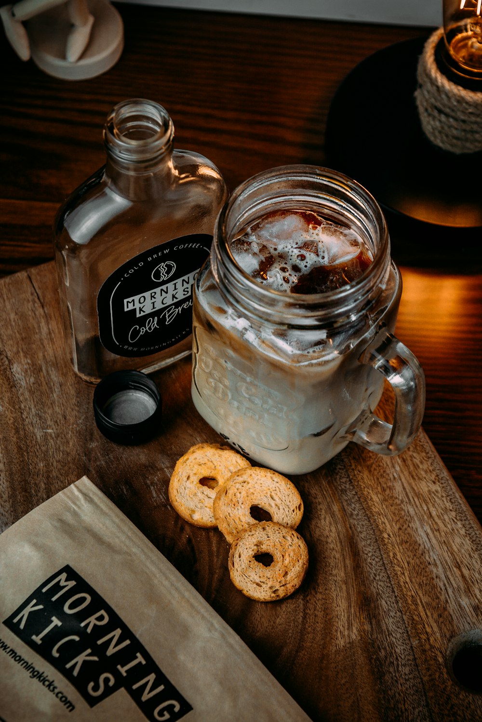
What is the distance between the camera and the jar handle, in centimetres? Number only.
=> 44.9
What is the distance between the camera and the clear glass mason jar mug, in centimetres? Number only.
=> 43.5
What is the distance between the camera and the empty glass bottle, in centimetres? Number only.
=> 47.5
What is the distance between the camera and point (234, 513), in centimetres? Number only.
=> 47.6
